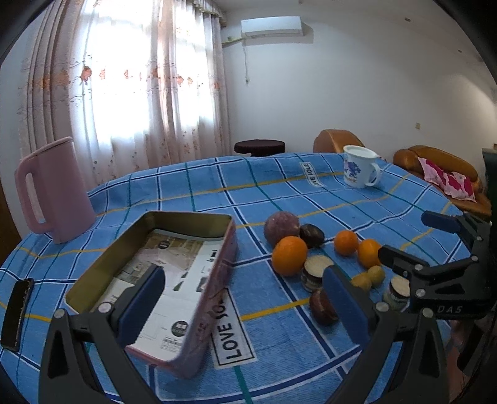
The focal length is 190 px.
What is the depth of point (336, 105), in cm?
198.0
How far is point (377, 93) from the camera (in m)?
1.698
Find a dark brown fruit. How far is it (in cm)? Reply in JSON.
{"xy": [311, 233], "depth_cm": 24.6}
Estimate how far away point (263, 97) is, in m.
2.195
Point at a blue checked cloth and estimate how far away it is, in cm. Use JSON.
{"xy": [303, 361], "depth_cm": 11.7}
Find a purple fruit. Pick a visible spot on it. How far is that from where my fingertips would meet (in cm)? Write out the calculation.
Where the fingertips would meet: at (242, 262), depth ≈ 13.1 cm
Purple fruit: at (282, 225), depth ≈ 23.7 cm
Ahead = object depth - fingertip depth = 23.7 - 13.1 = 10.6 cm
Right of the fingertips ≈ 5.0 cm
Down from the fingertips ≈ -1.9 cm
Distance = √(ahead² + right² + down²) = √(10.6² + 5.0² + (-1.9)²) = 11.9 cm
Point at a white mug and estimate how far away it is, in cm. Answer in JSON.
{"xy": [359, 164], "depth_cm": 40.0}
